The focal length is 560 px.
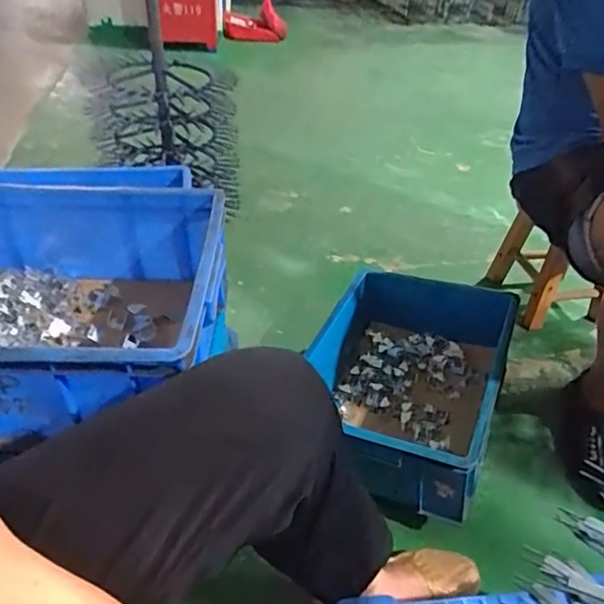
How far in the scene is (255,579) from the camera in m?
0.722

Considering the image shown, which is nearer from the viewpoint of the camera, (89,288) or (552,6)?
(552,6)

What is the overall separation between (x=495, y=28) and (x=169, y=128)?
6.096 ft

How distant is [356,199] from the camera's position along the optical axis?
5.392 feet

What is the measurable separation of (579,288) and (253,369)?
0.875 m

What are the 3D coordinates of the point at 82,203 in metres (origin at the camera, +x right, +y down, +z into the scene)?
(-0.289, -0.129, 0.737)

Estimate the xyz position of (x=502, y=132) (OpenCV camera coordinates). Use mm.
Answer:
(712, -601, 1984)

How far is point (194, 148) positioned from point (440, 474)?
949mm

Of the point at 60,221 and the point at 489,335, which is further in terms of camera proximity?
the point at 489,335

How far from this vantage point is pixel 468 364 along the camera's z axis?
1.014m

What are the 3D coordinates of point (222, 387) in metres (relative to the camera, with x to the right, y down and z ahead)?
(-0.063, 0.068, 0.443)

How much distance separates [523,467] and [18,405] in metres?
0.756

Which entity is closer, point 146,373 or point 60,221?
point 146,373

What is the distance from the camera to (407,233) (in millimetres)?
1485

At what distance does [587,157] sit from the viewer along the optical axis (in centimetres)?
77.7

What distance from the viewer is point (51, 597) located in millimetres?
315

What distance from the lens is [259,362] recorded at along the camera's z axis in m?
0.440

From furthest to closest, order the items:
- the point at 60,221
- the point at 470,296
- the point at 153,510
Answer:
the point at 470,296 > the point at 60,221 > the point at 153,510

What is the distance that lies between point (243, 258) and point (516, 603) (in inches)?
37.63

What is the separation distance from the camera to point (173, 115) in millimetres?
1298

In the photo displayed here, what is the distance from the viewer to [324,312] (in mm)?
1268

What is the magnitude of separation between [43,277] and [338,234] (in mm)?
856

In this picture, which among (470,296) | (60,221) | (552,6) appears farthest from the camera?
(470,296)
